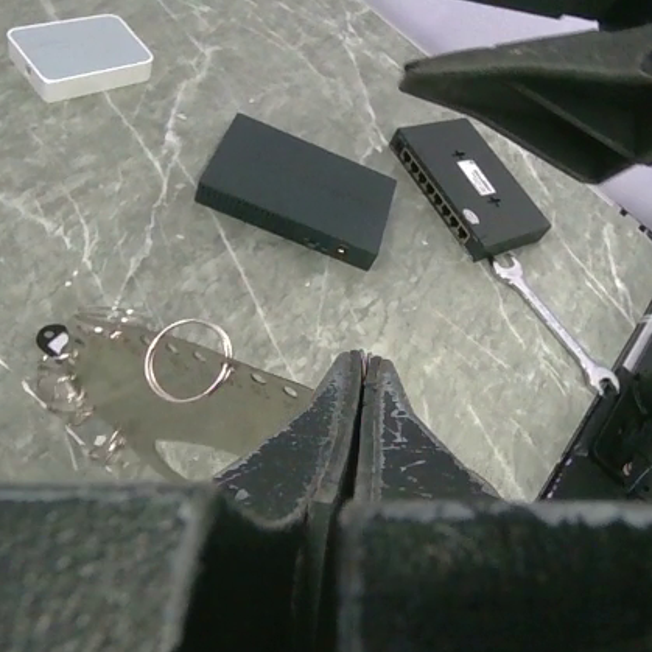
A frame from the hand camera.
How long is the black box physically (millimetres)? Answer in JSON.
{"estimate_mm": 160}
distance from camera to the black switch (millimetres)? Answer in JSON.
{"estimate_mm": 655}
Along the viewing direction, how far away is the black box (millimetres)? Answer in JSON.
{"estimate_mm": 566}
